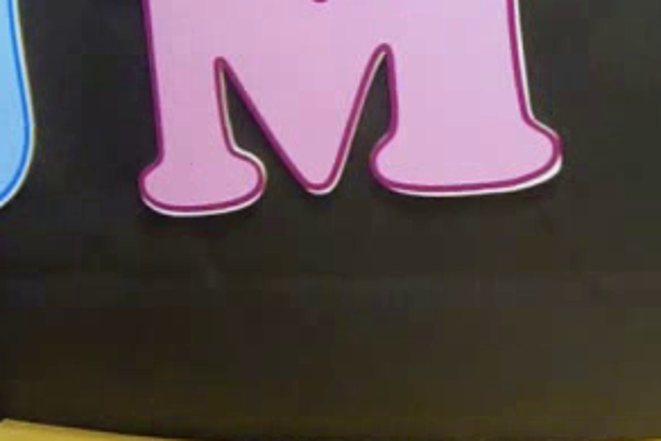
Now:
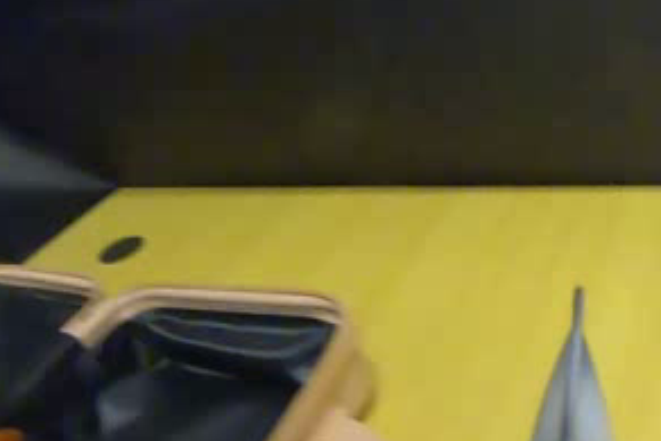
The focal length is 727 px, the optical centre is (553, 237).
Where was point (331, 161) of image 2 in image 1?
[198, 423]
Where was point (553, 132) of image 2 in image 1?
[384, 407]
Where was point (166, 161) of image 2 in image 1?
[49, 402]
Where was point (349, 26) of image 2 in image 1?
[213, 317]
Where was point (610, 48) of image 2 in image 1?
[427, 343]
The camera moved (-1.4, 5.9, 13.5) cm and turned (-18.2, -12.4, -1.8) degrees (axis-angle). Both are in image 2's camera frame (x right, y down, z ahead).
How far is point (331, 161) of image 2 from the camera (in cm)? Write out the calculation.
Same point in image 1: (198, 423)
Lens distortion: too large to triangulate
Depth by eye ≈ 65.2 cm
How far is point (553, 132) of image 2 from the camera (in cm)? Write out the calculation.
Same point in image 1: (384, 407)
Lens distortion: too large to triangulate
Depth by eye ≈ 59.5 cm
